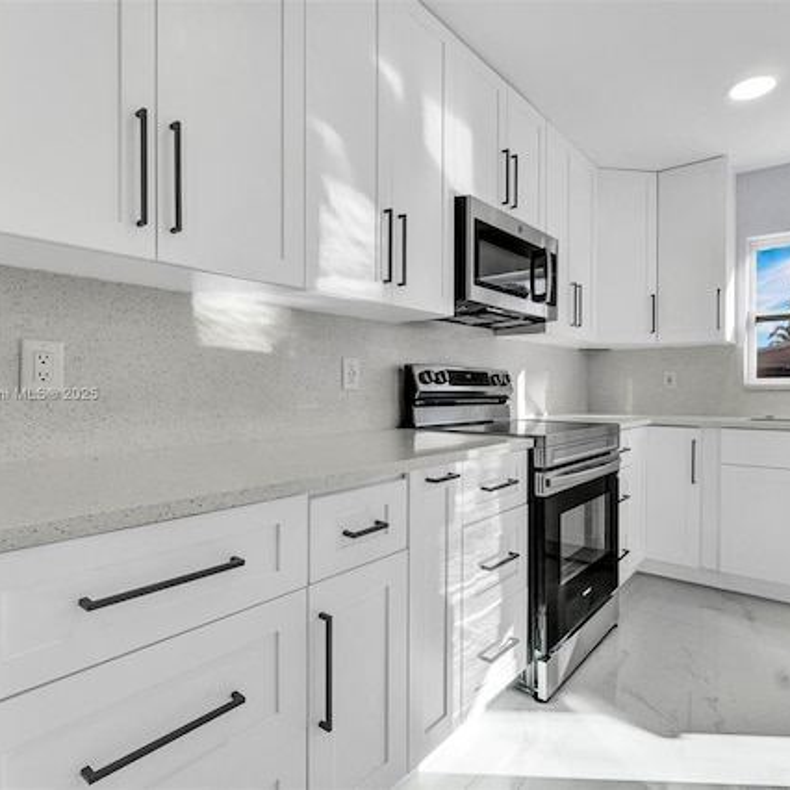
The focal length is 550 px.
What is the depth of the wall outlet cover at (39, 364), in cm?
123.5
